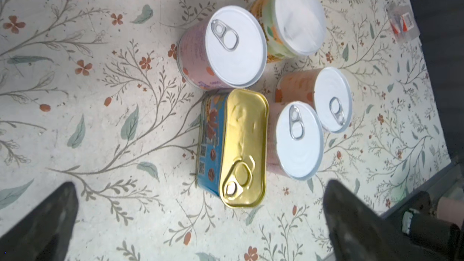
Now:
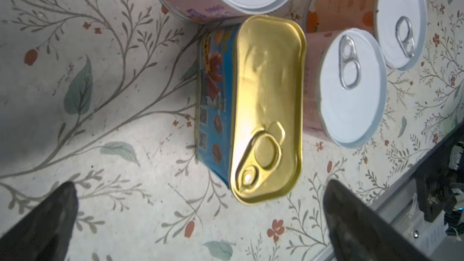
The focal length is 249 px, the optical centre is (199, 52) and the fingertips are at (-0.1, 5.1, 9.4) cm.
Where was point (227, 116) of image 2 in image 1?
[219, 148]
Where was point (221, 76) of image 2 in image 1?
[216, 123]
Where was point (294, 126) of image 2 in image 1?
[261, 161]
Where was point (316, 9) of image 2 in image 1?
[281, 87]
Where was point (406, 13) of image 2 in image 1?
[337, 95]
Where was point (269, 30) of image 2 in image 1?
[246, 97]
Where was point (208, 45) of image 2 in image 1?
[209, 104]
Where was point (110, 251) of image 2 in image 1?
[134, 242]
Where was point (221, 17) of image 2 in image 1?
[218, 88]
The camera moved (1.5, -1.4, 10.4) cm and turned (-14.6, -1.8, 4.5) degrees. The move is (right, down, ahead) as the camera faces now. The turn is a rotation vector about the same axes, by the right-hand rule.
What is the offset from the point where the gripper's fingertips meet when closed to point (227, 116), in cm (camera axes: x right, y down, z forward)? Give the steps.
In image 1: (219, 148)
Lens distortion: small, but non-square pixels can throw off triangulation
Depth ≈ 14.2 cm
Right of the camera ≈ 1.6 cm
Down from the camera ≈ 3.4 cm
From the fingertips = (right, down, depth) - fingertips = (1.6, 3.4, 14.2) - (-0.1, 5.1, 9.4) = (1.7, -1.7, 4.8) cm
Is that point where the fingertips would close? no
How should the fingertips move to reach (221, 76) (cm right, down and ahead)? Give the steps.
In image 1: (216, 123)
Lens distortion: small, but non-square pixels can throw off triangulation
Depth ≈ 14.9 cm
Right of the camera ≈ 1.4 cm
Down from the camera ≈ 1.3 cm
From the fingertips = (right, down, depth) - fingertips = (1.4, 1.3, 14.9) - (-0.1, 5.1, 9.4) = (1.5, -3.8, 5.5) cm
Is that point where the fingertips would close? no
